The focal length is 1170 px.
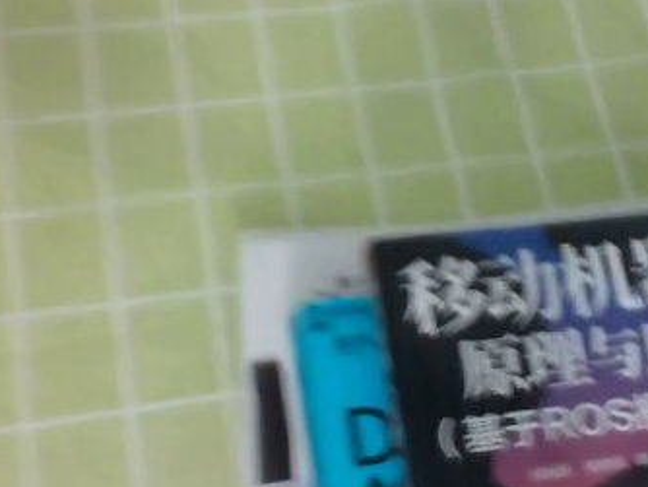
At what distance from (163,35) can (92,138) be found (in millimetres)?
66

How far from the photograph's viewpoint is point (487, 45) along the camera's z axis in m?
0.591

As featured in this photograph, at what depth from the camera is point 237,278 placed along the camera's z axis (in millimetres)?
519

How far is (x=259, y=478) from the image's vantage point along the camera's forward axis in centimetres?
47.5

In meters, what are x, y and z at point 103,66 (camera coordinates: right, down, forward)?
(-0.103, -0.083, 0.564)

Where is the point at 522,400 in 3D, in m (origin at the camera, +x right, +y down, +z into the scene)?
(0.073, 0.058, 0.427)

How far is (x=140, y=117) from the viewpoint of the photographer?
55.4 cm

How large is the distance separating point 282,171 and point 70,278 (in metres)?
0.107

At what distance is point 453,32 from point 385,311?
0.670 ft

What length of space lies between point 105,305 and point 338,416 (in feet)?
0.414

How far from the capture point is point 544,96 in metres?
0.580

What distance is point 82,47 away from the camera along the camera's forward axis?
56.9 cm

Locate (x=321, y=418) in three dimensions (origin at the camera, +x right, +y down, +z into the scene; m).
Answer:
(-0.001, 0.066, 0.441)

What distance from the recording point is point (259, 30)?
58.3 centimetres

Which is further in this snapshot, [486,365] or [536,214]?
[536,214]

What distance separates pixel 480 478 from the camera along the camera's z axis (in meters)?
0.412

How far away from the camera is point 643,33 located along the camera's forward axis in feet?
1.978

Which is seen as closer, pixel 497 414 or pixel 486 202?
pixel 497 414

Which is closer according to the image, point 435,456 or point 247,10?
point 435,456

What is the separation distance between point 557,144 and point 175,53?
18.9 centimetres

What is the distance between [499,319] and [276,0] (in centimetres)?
23.0
